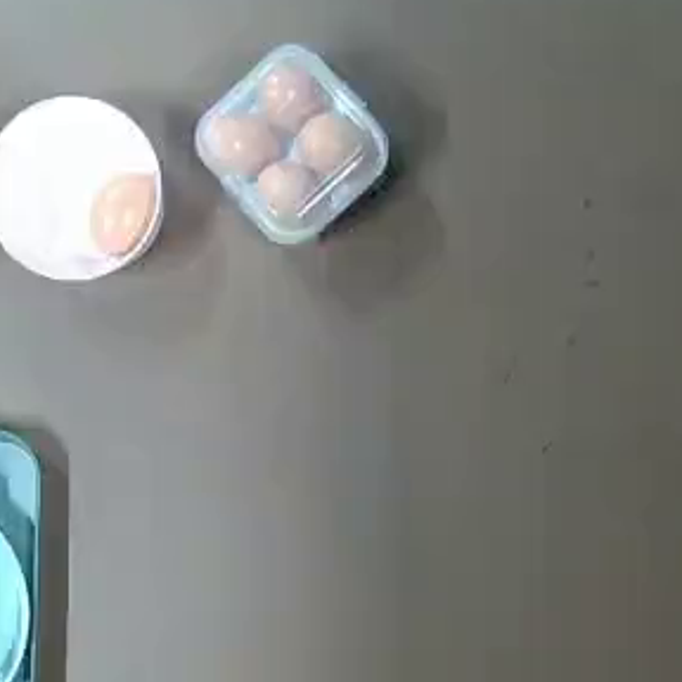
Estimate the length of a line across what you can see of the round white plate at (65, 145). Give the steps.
Physical size ≈ 12.0 cm
Edge pixels: (73, 95), (73, 280)
Apparent size = 280 - 95 = 185 px
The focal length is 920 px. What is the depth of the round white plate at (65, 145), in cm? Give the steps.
Depth = focal length × physical size / apparent size = 920 × 12.0 / 185 = 59.7 cm
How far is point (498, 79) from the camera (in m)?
0.622
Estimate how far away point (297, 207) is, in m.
0.586
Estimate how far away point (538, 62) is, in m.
0.620
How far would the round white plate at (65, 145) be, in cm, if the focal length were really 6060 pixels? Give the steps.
Depth = focal length × physical size / apparent size = 6060 × 12.0 / 185 = 393.1 cm
